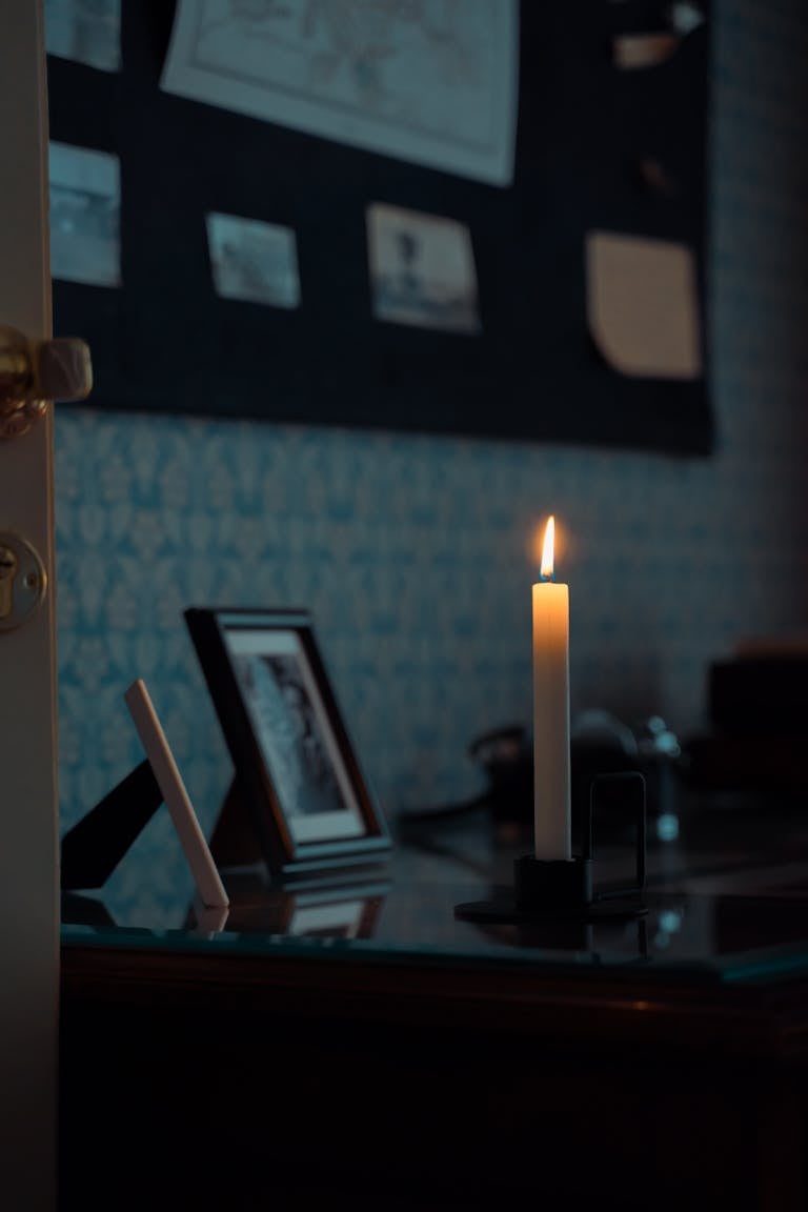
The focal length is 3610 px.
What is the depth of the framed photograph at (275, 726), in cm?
258.5
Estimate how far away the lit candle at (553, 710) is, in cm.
225.4
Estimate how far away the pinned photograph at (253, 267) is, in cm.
282.8
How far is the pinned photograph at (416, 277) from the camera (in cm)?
300.6
